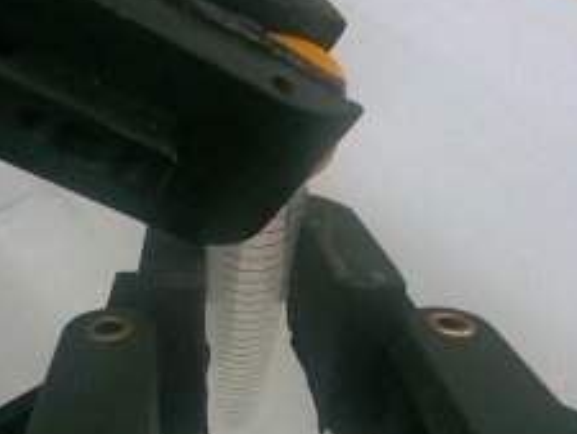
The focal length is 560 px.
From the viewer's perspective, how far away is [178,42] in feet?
0.262

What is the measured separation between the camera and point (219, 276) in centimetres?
9.3

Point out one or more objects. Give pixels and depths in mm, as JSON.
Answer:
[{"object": "tube", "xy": [247, 327], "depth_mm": 101}]

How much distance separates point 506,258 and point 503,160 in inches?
2.26

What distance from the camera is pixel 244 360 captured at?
0.110m

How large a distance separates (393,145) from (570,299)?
9.7cm

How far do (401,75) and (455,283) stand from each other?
0.129 meters

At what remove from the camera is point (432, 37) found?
33.2cm

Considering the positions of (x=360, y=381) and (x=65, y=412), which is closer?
(x=65, y=412)

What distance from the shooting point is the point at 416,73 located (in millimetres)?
308

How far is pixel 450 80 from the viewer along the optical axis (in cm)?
30.7

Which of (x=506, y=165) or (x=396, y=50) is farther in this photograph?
(x=396, y=50)

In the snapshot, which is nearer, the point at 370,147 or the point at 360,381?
the point at 360,381

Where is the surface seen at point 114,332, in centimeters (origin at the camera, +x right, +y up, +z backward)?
(-2.4, -1.6, -7.3)

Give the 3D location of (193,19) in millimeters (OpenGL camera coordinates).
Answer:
(-14, 29, -82)

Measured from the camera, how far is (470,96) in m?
0.300

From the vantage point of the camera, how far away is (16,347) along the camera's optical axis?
0.584ft

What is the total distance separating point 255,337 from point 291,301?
0.011 m
